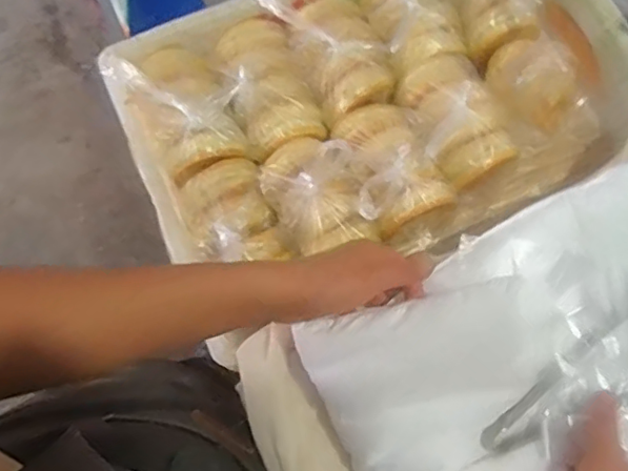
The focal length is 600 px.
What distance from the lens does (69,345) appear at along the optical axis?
1.435 ft

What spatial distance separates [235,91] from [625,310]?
0.49 metres

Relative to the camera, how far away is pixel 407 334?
479 millimetres

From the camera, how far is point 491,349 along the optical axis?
0.47m

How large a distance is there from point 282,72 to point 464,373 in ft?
1.47

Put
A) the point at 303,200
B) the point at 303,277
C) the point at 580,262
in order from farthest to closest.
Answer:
the point at 303,200, the point at 580,262, the point at 303,277

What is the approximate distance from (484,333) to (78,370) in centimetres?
30.6

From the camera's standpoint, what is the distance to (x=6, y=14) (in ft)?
6.63

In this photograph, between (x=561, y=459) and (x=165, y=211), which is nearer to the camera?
(x=561, y=459)

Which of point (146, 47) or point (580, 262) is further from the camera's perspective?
point (146, 47)

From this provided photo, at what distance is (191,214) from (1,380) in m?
0.31

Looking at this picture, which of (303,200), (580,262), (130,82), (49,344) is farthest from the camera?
(130,82)

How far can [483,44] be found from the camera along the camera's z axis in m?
0.76

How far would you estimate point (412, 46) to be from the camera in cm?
75.0

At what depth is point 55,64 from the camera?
196.2cm

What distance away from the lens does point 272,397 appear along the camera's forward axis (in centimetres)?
56.8

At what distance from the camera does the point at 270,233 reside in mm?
691

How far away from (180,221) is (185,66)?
21.9cm

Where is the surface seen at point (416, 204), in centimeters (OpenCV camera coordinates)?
(11.8, -3.5, 68.0)

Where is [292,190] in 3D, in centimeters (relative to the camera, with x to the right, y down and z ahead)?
(-2.1, -5.0, 68.9)

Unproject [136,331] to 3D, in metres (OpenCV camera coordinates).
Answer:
(-0.129, 0.071, 0.454)

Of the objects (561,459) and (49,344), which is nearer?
(49,344)

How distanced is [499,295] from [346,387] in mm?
154
